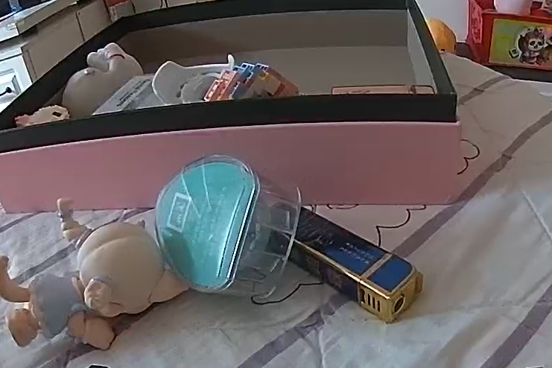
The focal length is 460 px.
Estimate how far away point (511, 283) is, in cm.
17.9
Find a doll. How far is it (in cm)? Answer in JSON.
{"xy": [84, 287], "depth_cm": 17.4}
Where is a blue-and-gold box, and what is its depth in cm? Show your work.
Pixel: (360, 265)
Edges: (336, 289), (367, 241)
Size in the image = √((367 - 336)² + (289 - 241)²) = 57 px
Real size ≈ 2.3 cm
Distance = focal length · real size / size in the image = 460 · 2.3 / 57 = 18.6 cm
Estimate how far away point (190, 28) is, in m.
0.394
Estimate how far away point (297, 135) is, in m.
0.208
